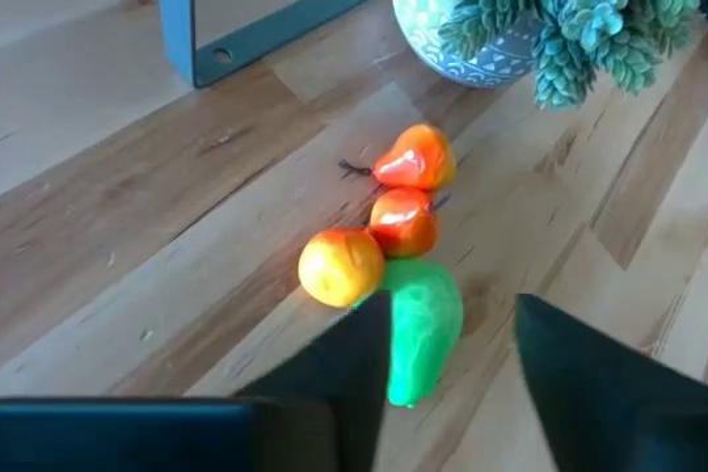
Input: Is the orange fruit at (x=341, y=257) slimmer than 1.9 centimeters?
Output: no
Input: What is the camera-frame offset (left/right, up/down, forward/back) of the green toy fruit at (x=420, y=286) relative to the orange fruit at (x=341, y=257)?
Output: 2.9 centimeters to the right; 1.2 centimeters down; 1.5 centimeters forward
